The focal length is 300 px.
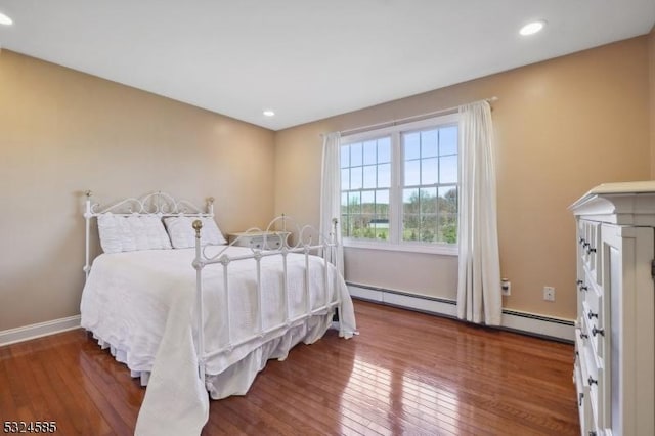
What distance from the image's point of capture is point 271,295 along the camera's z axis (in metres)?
2.23

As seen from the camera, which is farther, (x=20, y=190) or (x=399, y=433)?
(x=20, y=190)

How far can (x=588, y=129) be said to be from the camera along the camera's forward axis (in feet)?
8.25

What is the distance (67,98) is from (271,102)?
198 cm

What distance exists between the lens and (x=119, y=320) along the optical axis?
85.9 inches

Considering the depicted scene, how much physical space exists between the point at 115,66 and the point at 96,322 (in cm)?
228

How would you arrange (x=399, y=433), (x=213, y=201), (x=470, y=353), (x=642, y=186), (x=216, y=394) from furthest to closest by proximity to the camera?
(x=213, y=201) > (x=470, y=353) > (x=216, y=394) > (x=399, y=433) > (x=642, y=186)

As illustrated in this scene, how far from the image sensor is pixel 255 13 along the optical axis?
6.83 feet

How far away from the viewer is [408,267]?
3521 mm

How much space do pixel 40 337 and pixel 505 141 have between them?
458cm

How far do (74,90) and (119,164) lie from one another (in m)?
0.75

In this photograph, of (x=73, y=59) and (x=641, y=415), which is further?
(x=73, y=59)

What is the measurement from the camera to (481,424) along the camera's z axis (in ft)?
5.27

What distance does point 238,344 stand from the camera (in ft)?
6.27

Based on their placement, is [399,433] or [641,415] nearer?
[641,415]

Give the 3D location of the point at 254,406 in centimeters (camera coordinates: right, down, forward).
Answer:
(-42, 108, 174)

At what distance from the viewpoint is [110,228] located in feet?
9.52

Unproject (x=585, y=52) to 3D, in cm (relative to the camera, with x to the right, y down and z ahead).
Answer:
(214, -137, 253)

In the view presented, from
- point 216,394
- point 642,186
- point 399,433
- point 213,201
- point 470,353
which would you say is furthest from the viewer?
point 213,201

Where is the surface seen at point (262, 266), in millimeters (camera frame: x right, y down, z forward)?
(-487, 365, 2287)

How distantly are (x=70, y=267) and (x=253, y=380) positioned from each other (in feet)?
7.33

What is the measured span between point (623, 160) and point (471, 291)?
1589mm

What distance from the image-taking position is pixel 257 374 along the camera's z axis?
208 cm
